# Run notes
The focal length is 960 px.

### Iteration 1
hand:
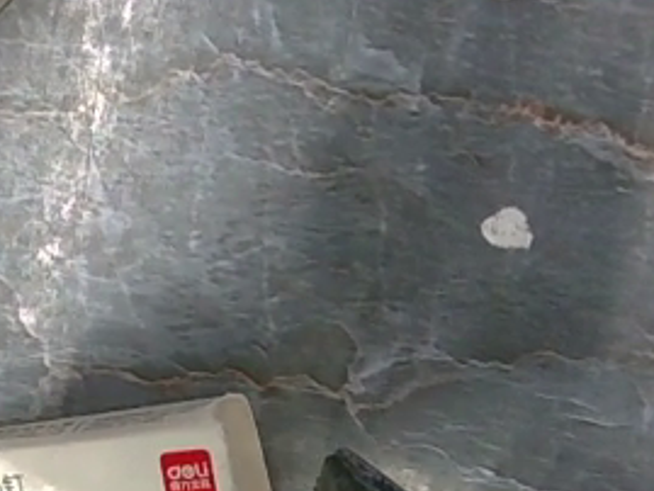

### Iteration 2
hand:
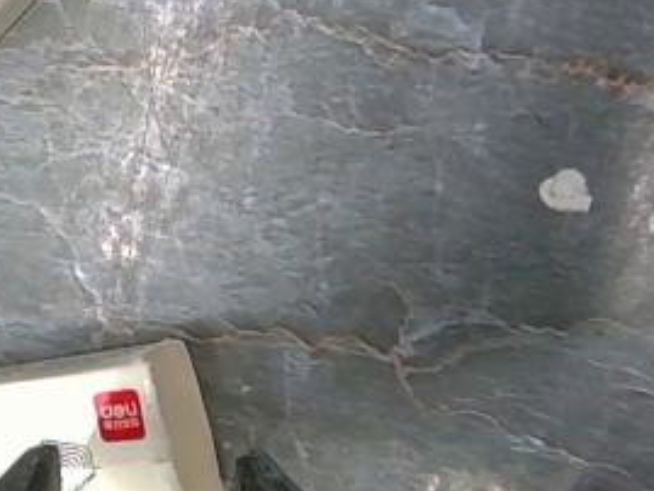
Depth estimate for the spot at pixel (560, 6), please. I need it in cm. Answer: Depth: 14.2 cm.
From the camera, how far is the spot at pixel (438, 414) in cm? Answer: Roughly 15.9 cm from the viewpoint.
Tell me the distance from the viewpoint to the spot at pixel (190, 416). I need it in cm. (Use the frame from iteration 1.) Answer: About 14.7 cm.
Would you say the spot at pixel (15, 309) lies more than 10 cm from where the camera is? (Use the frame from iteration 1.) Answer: yes
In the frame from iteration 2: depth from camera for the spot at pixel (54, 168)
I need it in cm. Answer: It's roughly 16.2 cm from the lens.
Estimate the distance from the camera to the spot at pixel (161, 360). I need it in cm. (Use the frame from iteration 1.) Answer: Around 16.0 cm.
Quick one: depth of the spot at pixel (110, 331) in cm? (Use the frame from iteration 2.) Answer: The depth is 16.8 cm.
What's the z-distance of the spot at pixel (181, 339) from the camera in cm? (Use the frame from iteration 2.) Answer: Somewhere near 16.5 cm.
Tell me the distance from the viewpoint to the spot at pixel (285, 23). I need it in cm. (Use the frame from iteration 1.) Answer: Looks like 14.4 cm.
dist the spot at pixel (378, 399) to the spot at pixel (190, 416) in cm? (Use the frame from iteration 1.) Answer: They're about 3.1 cm apart.
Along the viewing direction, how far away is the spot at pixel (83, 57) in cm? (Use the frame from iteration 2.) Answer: I'd estimate 15.7 cm.
